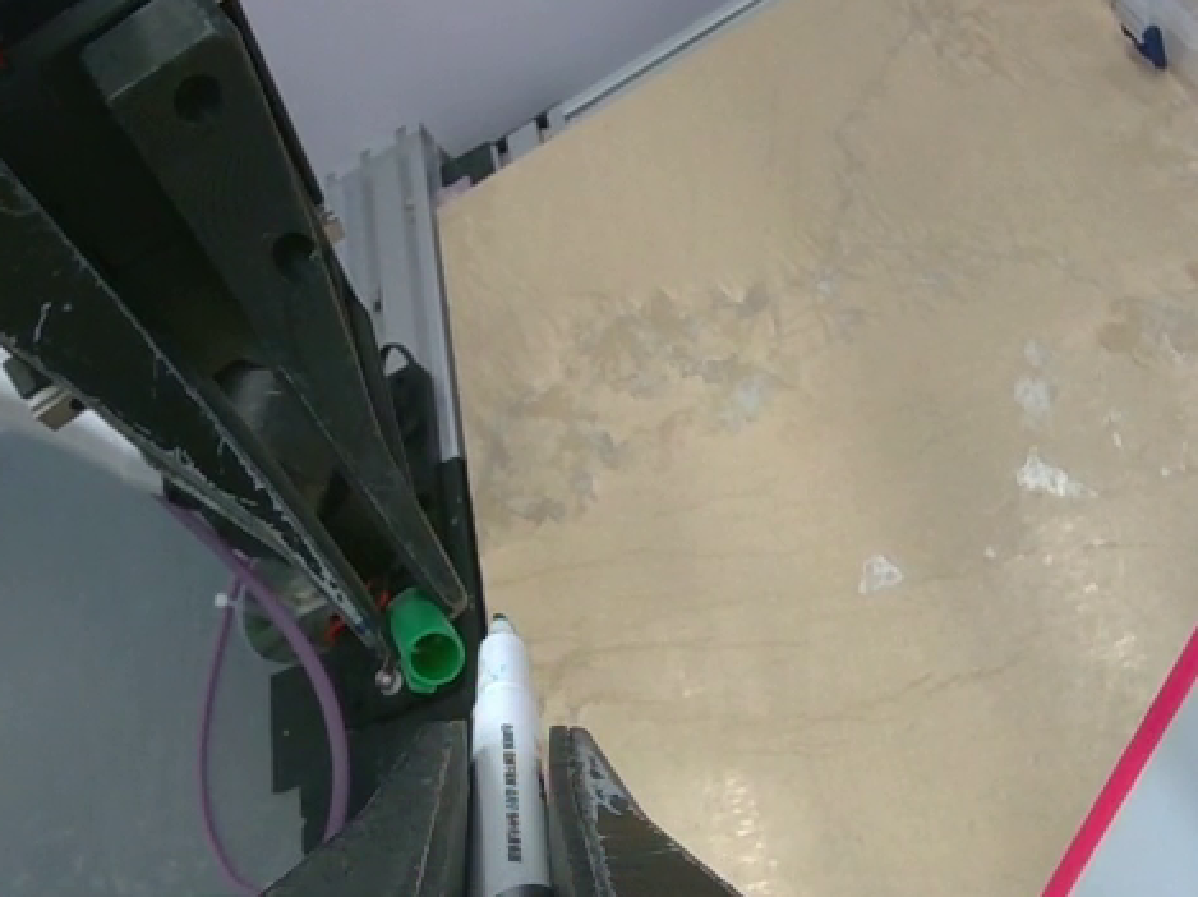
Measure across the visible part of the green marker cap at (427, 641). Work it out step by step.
Real size ≈ 2.1 cm
Edges: (413, 592), (441, 685)
Apparent size = √((441 − 413)² + (685 − 592)²) = 97 px
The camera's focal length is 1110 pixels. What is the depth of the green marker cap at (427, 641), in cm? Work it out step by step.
Depth = focal length × real size / apparent size = 1110 × 2.1 / 97 = 24.0 cm
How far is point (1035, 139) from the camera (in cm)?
47.0
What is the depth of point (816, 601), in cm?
44.3
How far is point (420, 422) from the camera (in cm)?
59.1
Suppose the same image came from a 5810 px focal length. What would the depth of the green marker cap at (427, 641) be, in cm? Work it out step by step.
Depth = focal length × real size / apparent size = 5810 × 2.1 / 97 = 125.8 cm
